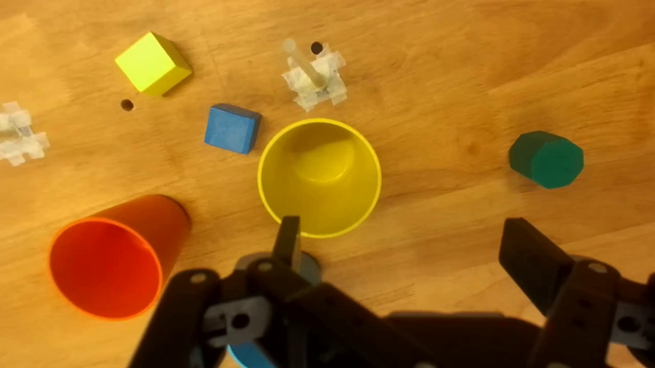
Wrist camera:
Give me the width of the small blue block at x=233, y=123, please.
Roughly 3.6 cm
